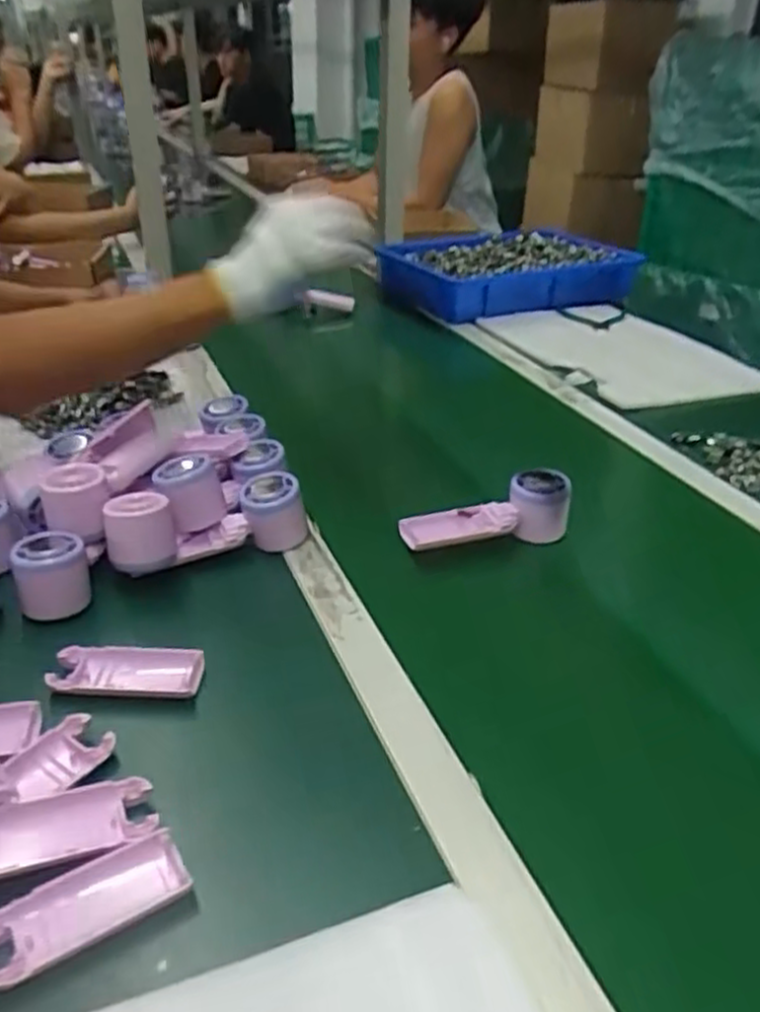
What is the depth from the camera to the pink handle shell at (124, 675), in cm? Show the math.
Edge pixels: (44, 675), (201, 681)
Actual size parallel to the image plane ≈ 11.5 cm
Size in pixels = √((201 − 44)² + (681 − 675)²) = 157 px
Focal length ≈ 780 px
Depth = focal length × actual size / size in pixels = 780 × 11.5 / 157 = 57.1 cm
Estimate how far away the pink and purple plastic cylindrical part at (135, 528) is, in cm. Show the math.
Edge pixels: (140, 491), (140, 575)
Actual size parallel to the image plane ≈ 7.3 cm
Size in pixels = 575 − 491 = 84 px
Depth = focal length × actual size / size in pixels = 780 × 7.3 / 84 = 67.8 cm
